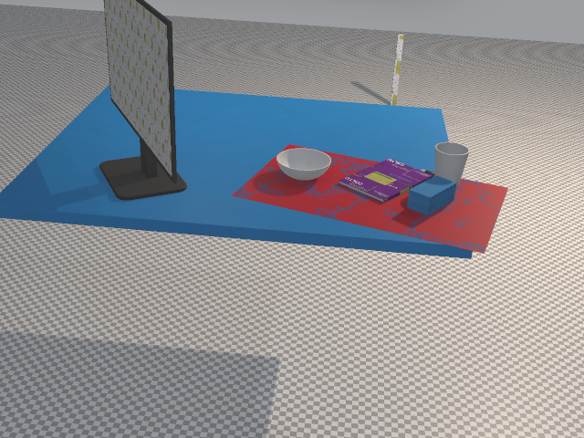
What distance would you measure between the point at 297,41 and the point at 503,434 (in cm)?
409.5

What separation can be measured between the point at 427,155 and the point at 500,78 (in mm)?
3266

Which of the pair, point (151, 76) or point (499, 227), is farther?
point (499, 227)

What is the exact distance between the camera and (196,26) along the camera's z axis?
5.919m

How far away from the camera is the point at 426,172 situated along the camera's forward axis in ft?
6.367

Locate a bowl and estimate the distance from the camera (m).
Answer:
[303, 162], 1.944 m

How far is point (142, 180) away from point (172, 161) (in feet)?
0.907

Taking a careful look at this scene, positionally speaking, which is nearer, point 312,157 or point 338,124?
point 312,157

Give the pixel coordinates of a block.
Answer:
[432, 195]

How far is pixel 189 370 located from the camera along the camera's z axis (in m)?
2.285

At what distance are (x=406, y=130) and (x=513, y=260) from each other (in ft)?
3.286

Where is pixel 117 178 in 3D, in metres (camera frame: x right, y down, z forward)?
(-0.423, -0.098, 1.822)

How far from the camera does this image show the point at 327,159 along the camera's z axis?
1.912m

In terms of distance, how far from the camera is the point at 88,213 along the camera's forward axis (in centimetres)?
168.2

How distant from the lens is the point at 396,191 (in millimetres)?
1829

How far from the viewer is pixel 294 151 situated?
194.2cm

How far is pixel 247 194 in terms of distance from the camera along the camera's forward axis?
179.7 cm

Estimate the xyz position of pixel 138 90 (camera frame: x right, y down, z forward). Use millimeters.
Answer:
(-352, -294, 1724)

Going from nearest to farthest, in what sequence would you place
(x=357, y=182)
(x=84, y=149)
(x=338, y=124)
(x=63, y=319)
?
(x=357, y=182)
(x=84, y=149)
(x=338, y=124)
(x=63, y=319)
